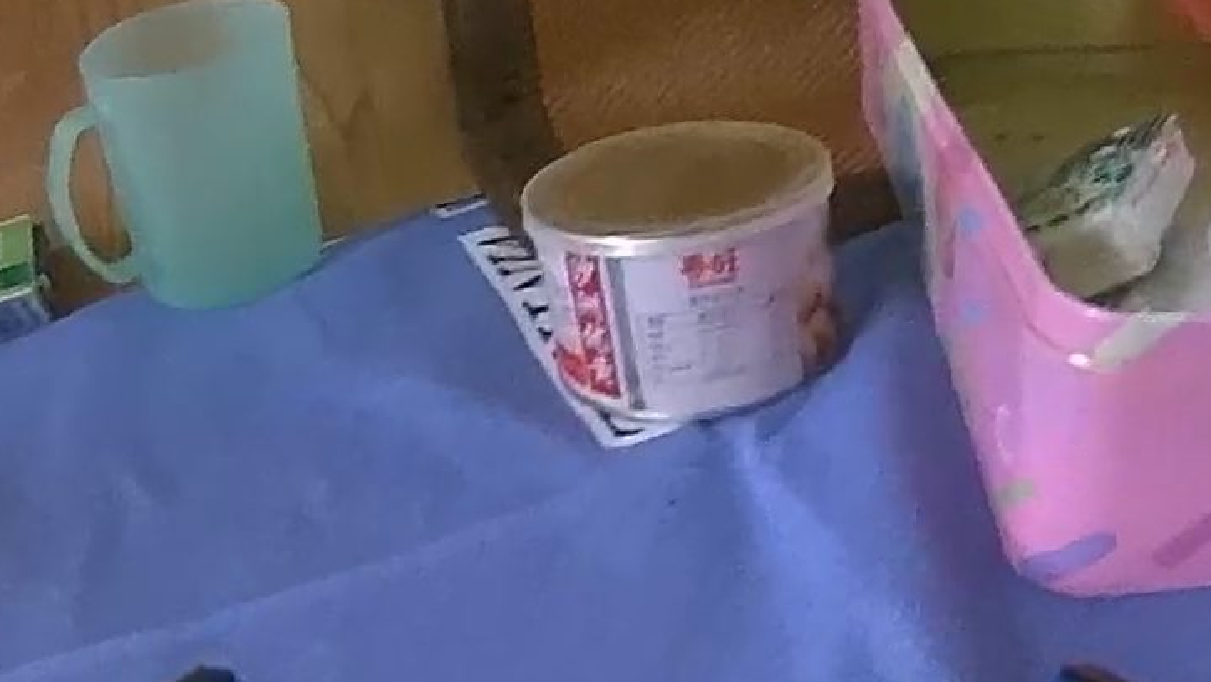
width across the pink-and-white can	7 centimetres.
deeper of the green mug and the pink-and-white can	The green mug.
